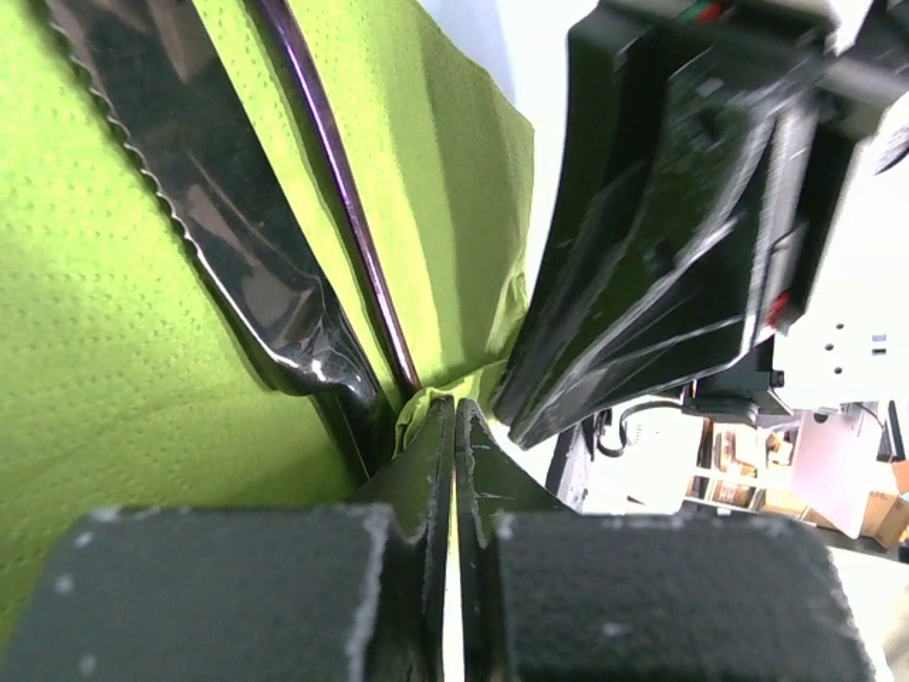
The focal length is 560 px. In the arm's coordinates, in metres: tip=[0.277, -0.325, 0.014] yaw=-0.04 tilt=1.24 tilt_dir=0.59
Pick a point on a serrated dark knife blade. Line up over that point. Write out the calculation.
Serrated dark knife blade: pixel (215, 199)
Spot straight below the gripper: (430, 407)
Error right in the image ≈ -0.068 m
Error up in the image ≈ 0.058 m
Image right, in the arm's axes = (cos(yaw), sin(yaw)) = (cos(-0.04), sin(-0.04)) = (0.999, -0.040)
Image up, in the arm's axes = (-sin(yaw), cos(yaw)) = (0.040, 0.999)
Move = error right × image right + error up × image up = -0.068 × (0.999, -0.040) + 0.058 × (0.040, 0.999) = (-0.066, 0.061) m
Target = tip + move = (0.277, -0.325) + (-0.066, 0.061) = (0.211, -0.264) m
Distance to move = √((-0.066)² + 0.061²) = 0.090 m
Lined up before the move (within 0.02 m)? 0.090 ≥ 0.02, so no
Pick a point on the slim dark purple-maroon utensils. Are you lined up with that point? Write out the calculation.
Slim dark purple-maroon utensils: pixel (337, 176)
Spot straight below the gripper: (430, 407)
Error right in the image ≈ -0.040 m
Error up in the image ≈ 0.060 m
Image right, in the arm's axes = (cos(yaw), sin(yaw)) = (cos(-0.04), sin(-0.04)) = (0.999, -0.040)
Image up, in the arm's axes = (-sin(yaw), cos(yaw)) = (0.040, 0.999)
Move = error right × image right + error up × image up = -0.040 × (0.999, -0.040) + 0.060 × (0.040, 0.999) = (-0.038, 0.062) m
Target = tip + move = (0.277, -0.325) + (-0.038, 0.062) = (0.239, -0.263) m
Distance to move = √((-0.038)² + 0.062²) = 0.073 m
Lined up (within 0.02 m)? 0.073 ≥ 0.02, so no
